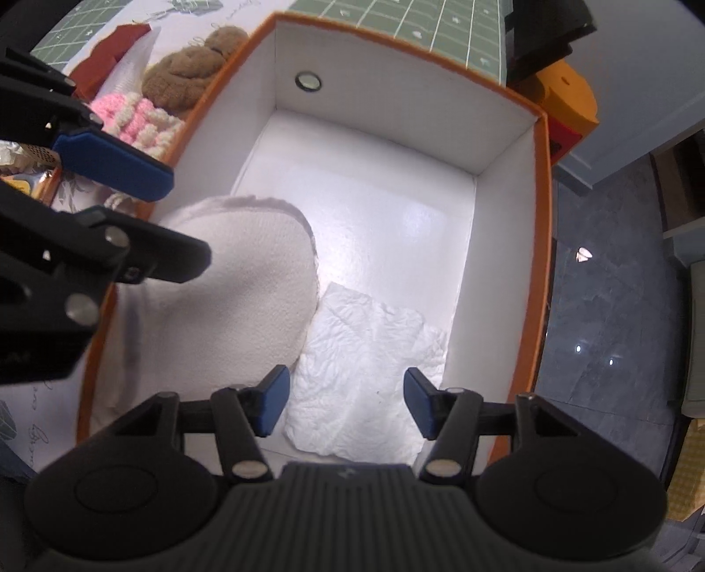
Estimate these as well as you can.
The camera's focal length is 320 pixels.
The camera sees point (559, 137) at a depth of 71.0 centimetres.
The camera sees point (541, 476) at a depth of 4.8 centimetres.
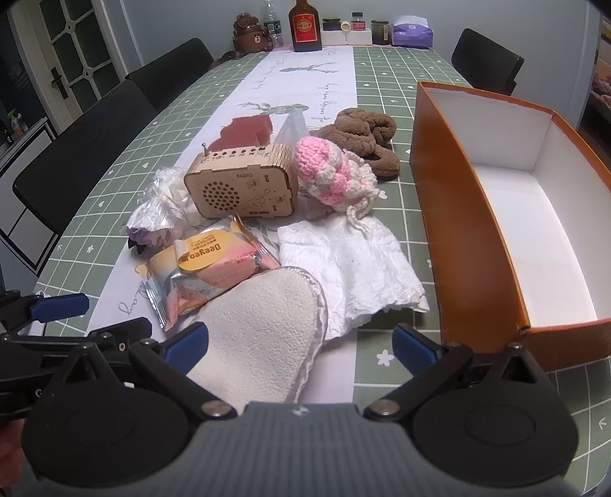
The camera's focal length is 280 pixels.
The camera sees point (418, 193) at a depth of 30.9 centimetres.
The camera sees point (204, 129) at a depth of 48.8 centimetres.
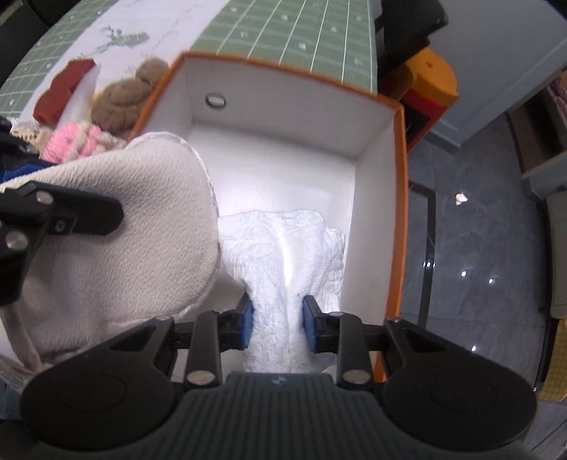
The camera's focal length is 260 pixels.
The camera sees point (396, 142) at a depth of 21.2 centimetres.
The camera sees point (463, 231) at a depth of 122.5 centimetres.
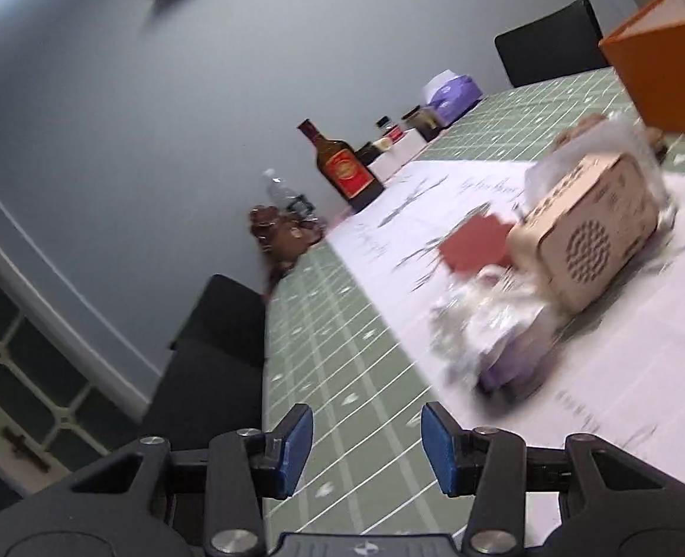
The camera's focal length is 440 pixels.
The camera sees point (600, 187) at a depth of 25.9 centimetres.
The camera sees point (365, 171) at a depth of 102.9 centimetres.
